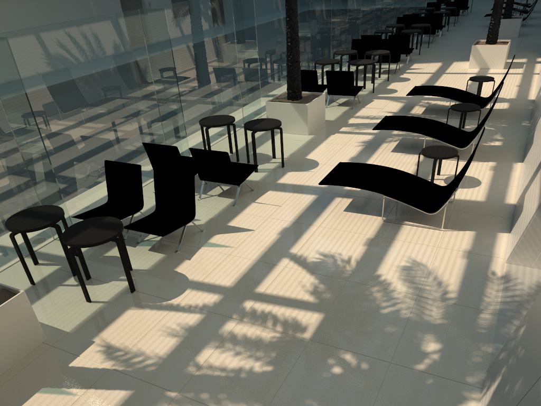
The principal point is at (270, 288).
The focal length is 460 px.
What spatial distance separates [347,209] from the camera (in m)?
6.97

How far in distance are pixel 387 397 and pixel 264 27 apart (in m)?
9.75

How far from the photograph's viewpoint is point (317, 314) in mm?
4987

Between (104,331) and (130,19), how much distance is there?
5145 mm

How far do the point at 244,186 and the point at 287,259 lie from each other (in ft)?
8.31

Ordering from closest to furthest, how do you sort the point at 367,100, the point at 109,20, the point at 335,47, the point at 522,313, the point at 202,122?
the point at 522,313 < the point at 109,20 < the point at 202,122 < the point at 367,100 < the point at 335,47

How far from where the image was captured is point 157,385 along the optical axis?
4290 mm

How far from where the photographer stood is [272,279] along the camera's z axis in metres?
5.58

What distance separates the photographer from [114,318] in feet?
16.9

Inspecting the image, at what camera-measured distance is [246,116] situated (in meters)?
10.6

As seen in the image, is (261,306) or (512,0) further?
(512,0)

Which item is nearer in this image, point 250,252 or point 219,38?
point 250,252

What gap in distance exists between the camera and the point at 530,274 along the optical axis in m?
5.33

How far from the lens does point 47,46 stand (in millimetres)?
6048

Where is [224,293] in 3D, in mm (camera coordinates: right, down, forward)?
(-544, 51, 5422)

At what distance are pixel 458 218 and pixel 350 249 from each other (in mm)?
1752

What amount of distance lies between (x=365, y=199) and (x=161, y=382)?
4.48m

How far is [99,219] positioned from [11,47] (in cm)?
240

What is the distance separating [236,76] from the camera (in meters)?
10.1

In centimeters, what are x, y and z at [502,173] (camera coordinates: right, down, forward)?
(387, -192, 767)

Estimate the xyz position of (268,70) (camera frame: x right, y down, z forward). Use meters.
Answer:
(-0.06, -5.33, 11.23)

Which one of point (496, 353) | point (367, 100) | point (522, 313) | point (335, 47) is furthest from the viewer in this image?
point (335, 47)

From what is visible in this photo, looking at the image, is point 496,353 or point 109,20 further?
point 109,20
